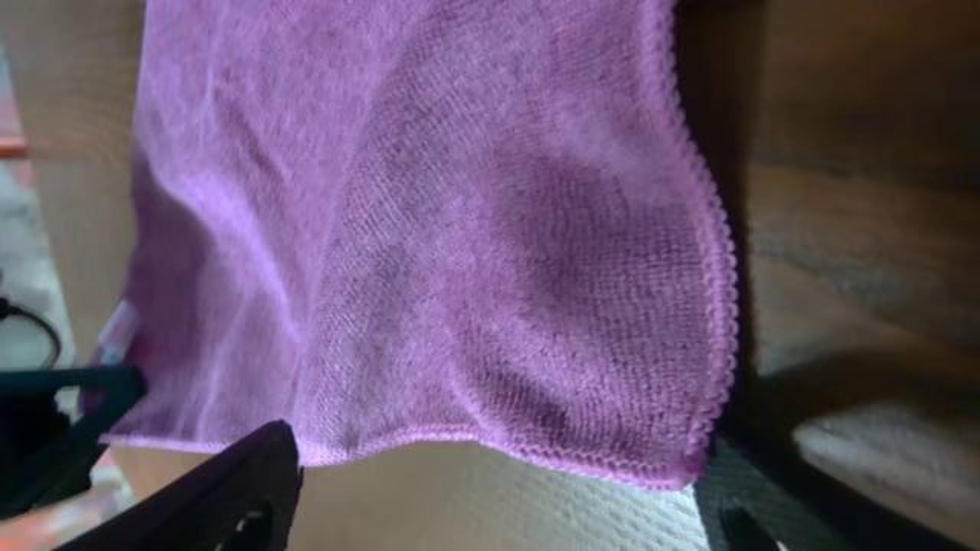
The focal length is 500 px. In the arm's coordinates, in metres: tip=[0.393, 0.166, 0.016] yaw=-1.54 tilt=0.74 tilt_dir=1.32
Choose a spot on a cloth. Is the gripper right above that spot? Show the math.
Cloth: at (431, 268)
Going straight down, the gripper lands at: (540, 419)
Offset right in the image ≈ -0.039 m
Offset up in the image ≈ 0.026 m
Image right, in the arm's axes = (cos(yaw), sin(yaw)) = (cos(-1.54), sin(-1.54)) = (0.031, -1.000)
Image up, in the arm's axes = (-sin(yaw), cos(yaw)) = (1.000, 0.031)
Move = offset right · image right + offset up · image up = -0.039 · (0.031, -1.000) + 0.026 · (1.000, 0.031) = (0.025, 0.040) m
Target = tip + move = (0.393, 0.166) + (0.025, 0.040) = (0.418, 0.206) m
Distance to move = √(0.025² + 0.040²) = 0.047 m
Lined up (within 0.02 m)? 0.047 ≥ 0.02, so no
